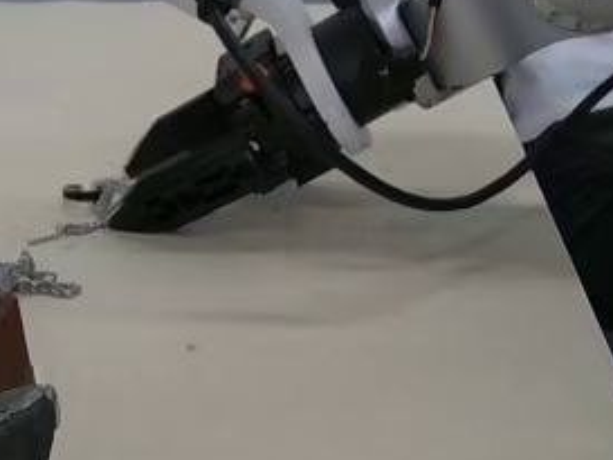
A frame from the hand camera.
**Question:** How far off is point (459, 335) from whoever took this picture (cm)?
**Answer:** around 32.6 centimeters

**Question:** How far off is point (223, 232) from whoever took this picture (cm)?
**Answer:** around 39.8 centimeters

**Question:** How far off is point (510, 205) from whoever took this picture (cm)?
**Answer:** around 41.6 centimeters

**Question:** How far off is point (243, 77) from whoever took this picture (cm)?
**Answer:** around 37.0 centimeters

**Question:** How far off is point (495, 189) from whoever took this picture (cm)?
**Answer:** around 41.1 centimeters

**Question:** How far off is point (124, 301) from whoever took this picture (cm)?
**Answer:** around 34.8 centimeters

